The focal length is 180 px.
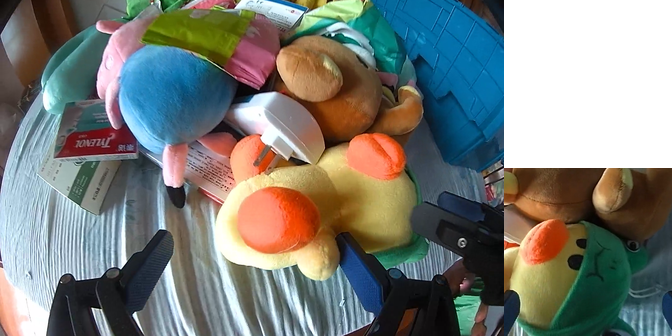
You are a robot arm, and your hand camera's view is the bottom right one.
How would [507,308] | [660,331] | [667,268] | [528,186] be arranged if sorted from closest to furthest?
[507,308], [528,186], [660,331], [667,268]

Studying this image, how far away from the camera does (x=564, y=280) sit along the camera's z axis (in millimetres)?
123

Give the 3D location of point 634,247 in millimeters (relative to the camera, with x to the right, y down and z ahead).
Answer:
(45, -4, 176)

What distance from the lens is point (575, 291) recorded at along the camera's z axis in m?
0.12

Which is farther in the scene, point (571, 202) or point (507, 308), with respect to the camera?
point (571, 202)

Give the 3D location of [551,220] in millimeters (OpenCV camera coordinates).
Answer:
(-28, -24, 138)

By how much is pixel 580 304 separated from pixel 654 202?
98 mm

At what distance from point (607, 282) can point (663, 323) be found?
97 millimetres

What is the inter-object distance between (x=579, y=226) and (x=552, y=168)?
0.179ft

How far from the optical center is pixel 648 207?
0.467 feet

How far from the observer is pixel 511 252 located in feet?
0.56

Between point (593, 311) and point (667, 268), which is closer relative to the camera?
point (593, 311)

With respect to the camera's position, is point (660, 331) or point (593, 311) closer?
point (593, 311)

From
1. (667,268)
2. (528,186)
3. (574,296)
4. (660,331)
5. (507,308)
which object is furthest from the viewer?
(667,268)

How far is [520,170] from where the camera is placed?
150 millimetres

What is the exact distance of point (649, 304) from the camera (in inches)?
7.35

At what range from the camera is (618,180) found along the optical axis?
118 mm

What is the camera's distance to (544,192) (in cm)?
14.6

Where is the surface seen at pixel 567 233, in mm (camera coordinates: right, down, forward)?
(-16, -14, 139)

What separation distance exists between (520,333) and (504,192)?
17.9 cm

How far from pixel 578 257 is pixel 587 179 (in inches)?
2.70

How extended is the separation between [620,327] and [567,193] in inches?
4.46

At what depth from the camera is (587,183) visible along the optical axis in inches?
5.90
